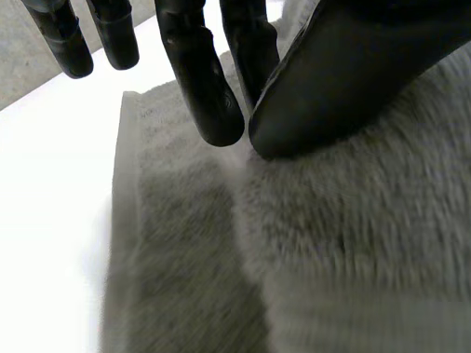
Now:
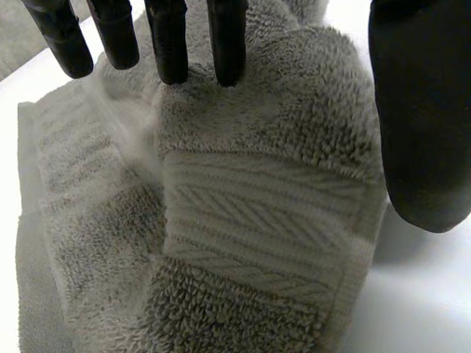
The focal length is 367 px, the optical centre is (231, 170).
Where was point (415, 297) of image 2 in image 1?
out of view
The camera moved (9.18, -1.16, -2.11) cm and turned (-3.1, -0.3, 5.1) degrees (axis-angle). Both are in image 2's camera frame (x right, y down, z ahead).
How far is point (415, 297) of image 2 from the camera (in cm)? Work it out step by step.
In image 1: out of view, so can't triangulate
Depth ≈ 16.9 cm
